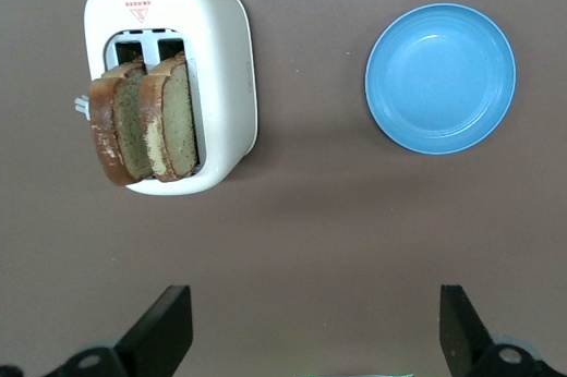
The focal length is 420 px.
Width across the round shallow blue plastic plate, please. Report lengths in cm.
The estimated width of the round shallow blue plastic plate is 19.6 cm.

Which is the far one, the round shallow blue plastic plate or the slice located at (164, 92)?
Of the two, the round shallow blue plastic plate and the slice located at (164, 92), the farther is the round shallow blue plastic plate.

